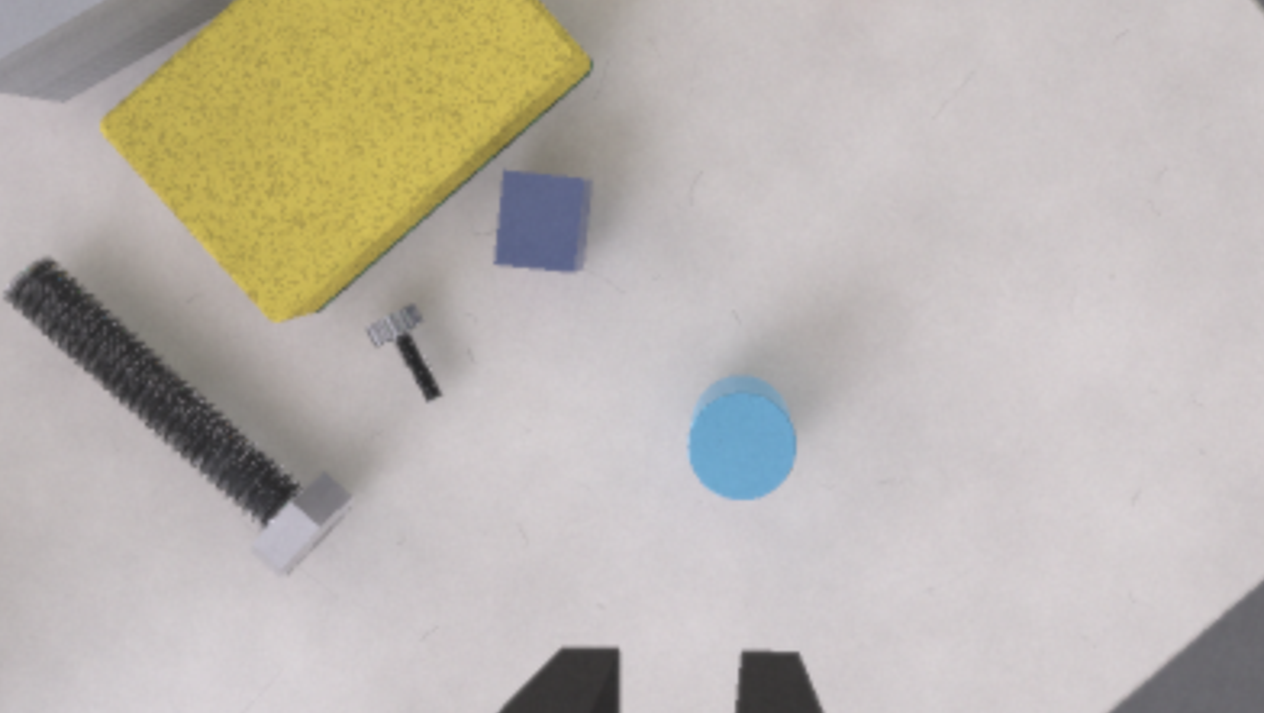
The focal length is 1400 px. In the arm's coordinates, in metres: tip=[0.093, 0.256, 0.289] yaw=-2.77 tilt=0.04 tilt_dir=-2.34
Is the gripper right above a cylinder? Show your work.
Cylinder: at (740, 437)
Where the gripper would land: (706, 428)
Error right in the image ≈ 0.008 m
Error up in the image ≈ -0.002 m
Image right, in the arm's axes = (cos(yaw), sin(yaw)) = (cos(-2.77), sin(-2.77)) = (-0.932, -0.363)
Image up, in the arm's axes = (-sin(yaw), cos(yaw)) = (0.363, -0.932)
Move = error right × image right + error up × image up = 0.008 × (-0.932, -0.363) + (-0.002) × (0.363, -0.932) = (-0.008, -0.001) m
Goal = tip + move = (0.093, 0.256) + (-0.008, -0.001) = (0.085, 0.255) m
Distance to move = √((-0.008)² + (-0.001)²) = 0.008 m
Lined up (within 0.02 m)? 0.008 < 0.02, so yes
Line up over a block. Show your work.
Block: at (543, 220)
Where the gripper would land: (706, 428)
Error right in the image ≈ -0.042 m
Error up in the image ≈ 0.050 m
Image right, in the arm's axes = (cos(yaw), sin(yaw)) = (cos(-2.77), sin(-2.77)) = (-0.932, -0.363)
Image up, in the arm's axes = (-sin(yaw), cos(yaw)) = (0.363, -0.932)
Move = error right × image right + error up × image up = -0.042 × (-0.932, -0.363) + 0.050 × (0.363, -0.932) = (0.057, -0.031) m
Goal = tip + move = (0.093, 0.256) + (0.057, -0.031) = (0.150, 0.225) m
Distance to move = √(0.057² + (-0.031)²) = 0.065 m
Lined up before the move (within 0.02 m)? 0.065 ≥ 0.02, so no
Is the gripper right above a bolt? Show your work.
Bolt: at (411, 356)
Where the gripper would land: (706, 428)
Error right in the image ≈ -0.078 m
Error up in the image ≈ 0.013 m
Image right, in the arm's axes = (cos(yaw), sin(yaw)) = (cos(-2.77), sin(-2.77)) = (-0.932, -0.363)
Image up, in the arm's axes = (-sin(yaw), cos(yaw)) = (0.363, -0.932)
Move = error right × image right + error up × image up = -0.078 × (-0.932, -0.363) + 0.013 × (0.363, -0.932) = (0.077, 0.016) m
Goal = tip + move = (0.093, 0.256) + (0.077, 0.016) = (0.170, 0.272) m
Distance to move = √(0.077² + 0.016²) = 0.079 m
Lined up (within 0.02 m)? 0.079 ≥ 0.02, so no
